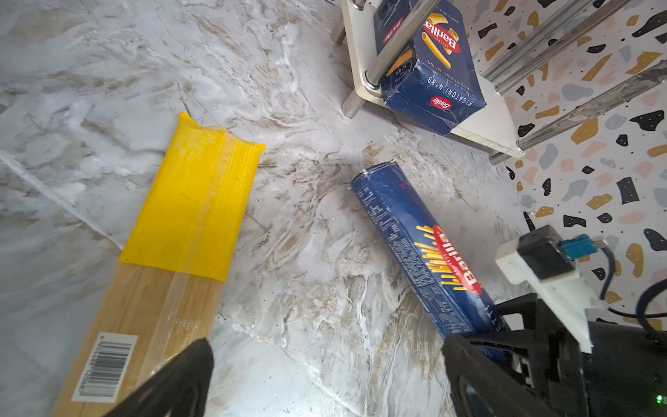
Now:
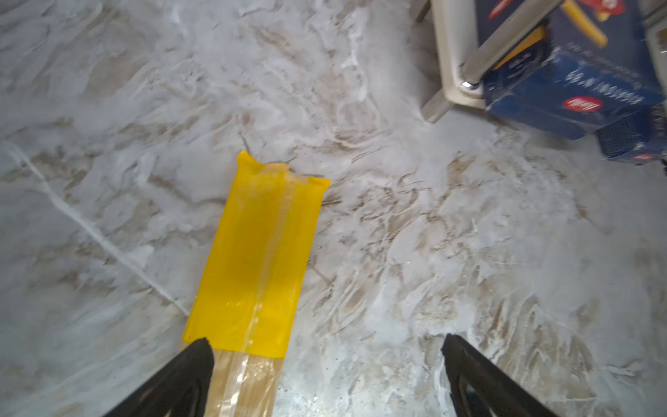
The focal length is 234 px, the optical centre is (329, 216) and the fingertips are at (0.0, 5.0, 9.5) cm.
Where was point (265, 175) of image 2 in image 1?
[206, 131]
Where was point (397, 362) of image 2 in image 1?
[325, 296]
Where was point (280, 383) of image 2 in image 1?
[219, 313]
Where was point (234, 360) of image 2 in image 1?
[173, 279]
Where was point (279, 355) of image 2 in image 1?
[219, 277]
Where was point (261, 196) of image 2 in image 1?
[202, 146]
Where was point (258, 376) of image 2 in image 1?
[198, 294]
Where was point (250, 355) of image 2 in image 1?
[190, 275]
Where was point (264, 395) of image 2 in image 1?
[203, 311]
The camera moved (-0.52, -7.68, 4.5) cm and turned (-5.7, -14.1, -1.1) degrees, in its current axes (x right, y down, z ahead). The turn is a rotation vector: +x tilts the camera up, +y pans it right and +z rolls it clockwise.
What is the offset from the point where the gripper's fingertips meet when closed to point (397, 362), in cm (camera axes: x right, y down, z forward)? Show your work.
In image 1: (325, 296)
Lens distortion: small
With the camera's turn undone = (325, 296) rotated by (5.7, 14.1, 1.1) degrees = (382, 273)
Shift in y = 273 − 362 = -89 px
Pixels from centre = 273 − 216 = 57 px
Depth = (focal length × move down − pixels from centre × move ahead) / shift = (234 × (-7.68) − 57 × 4.5) / (-89) = (-1797.12 − 256.5) / (-89) = -2053.62 / (-89) = 23.1 cm
Right of the camera ≈ 6.7 cm
Down from the camera ≈ 13.4 cm
Offset = (right, down, depth) − fingertips = (6.7, 13.4, 23.1) − (0.0, 5.0, 9.5) = (6.7, 8.4, 13.6) cm
Is that point where the fingertips would close? no
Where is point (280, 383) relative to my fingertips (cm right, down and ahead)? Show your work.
In image 1: (219, 313)
Lens distortion: small
With the camera's turn undone = (219, 313) rotated by (5.7, 14.1, 1.1) degrees = (284, 279)
Shift in y = 279 − 383 = -104 px
Pixels from centre = 279 − 216 = 63 px
Depth = (focal length × move down − pixels from centre × move ahead) / shift = (234 × (-7.68) − 63 × 4.5) / (-104) = (-1797.12 − 283.5) / (-104) = -2080.62 / (-104) = 20.0 cm
Right of the camera ≈ -4.2 cm
Down from the camera ≈ 13.3 cm
Offset = (right, down, depth) − fingertips = (-4.2, 13.3, 20.0) − (0.0, 5.0, 9.5) = (-4.2, 8.3, 10.5) cm
Is that point where the fingertips would close? no
